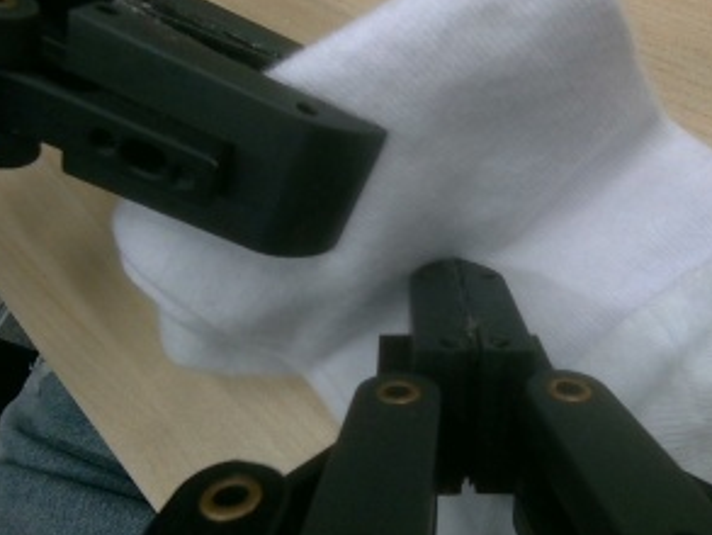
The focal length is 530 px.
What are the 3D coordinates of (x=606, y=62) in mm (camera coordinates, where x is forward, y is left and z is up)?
(88, -44, 36)

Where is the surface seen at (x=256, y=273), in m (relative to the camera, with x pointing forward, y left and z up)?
(0.097, 0.018, -0.001)

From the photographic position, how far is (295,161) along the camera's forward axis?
6.8 centimetres

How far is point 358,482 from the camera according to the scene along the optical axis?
52 millimetres

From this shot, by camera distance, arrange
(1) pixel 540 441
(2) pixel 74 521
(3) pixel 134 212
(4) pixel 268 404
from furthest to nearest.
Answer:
(2) pixel 74 521
(4) pixel 268 404
(3) pixel 134 212
(1) pixel 540 441

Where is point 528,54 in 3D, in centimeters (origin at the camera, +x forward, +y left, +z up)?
(8.3, -2.8, 3.4)

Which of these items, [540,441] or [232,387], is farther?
[232,387]

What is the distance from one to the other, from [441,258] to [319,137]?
0.127 feet

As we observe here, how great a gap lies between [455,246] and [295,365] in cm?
4.8

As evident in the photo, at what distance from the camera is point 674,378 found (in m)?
0.08

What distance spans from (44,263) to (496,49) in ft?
0.53

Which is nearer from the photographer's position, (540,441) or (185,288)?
(540,441)

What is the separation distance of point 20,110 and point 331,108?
37 mm

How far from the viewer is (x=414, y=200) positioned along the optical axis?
9.7 centimetres

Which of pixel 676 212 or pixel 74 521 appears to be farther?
pixel 74 521

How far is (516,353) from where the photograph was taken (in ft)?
0.23

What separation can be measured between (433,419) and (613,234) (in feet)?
0.23

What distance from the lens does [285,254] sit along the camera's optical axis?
8.0 cm

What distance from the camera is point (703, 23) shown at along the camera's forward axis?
10.8cm

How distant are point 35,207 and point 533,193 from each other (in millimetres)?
168

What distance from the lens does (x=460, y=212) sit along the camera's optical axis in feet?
0.34

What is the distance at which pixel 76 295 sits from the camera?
0.565ft

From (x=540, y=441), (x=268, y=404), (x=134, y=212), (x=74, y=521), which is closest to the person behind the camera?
(x=540, y=441)
